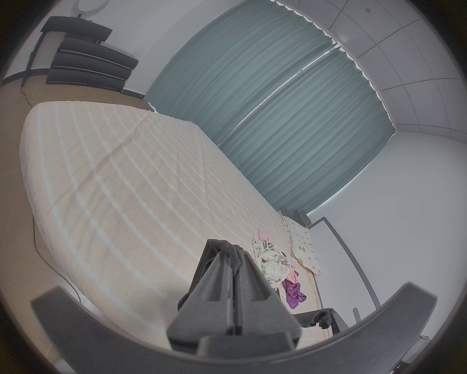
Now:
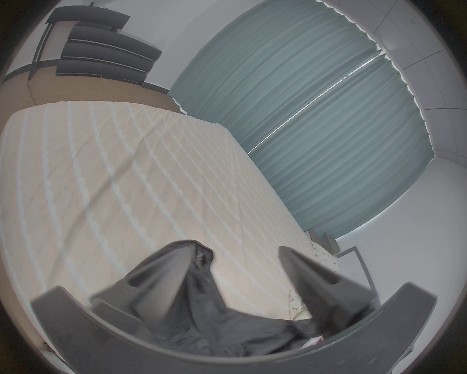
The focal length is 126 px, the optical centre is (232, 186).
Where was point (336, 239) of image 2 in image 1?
[307, 214]
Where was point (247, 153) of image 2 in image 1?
[217, 144]
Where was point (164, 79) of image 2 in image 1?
[140, 85]
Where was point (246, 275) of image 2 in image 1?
[210, 210]
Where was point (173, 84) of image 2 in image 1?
[148, 89]
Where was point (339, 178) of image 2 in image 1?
[300, 157]
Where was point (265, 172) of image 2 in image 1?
[235, 160]
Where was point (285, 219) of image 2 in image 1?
[251, 192]
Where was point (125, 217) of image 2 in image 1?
[132, 162]
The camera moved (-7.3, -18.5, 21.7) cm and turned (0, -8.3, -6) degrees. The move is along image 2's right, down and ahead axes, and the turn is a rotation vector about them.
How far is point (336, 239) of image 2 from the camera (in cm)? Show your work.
Match in image 1: (307, 214)
Lens distortion: too large to triangulate
Depth by eye: about 138.2 cm
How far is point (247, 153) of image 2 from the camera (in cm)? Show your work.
Match in image 1: (217, 144)
Lens distortion: small
Without the rotation = (217, 144) rotated by (0, 8.3, 6) degrees = (240, 144)
Parallax in y = 144 - 153 = -9 px, too small to triangulate
Depth by eye: about 151.8 cm
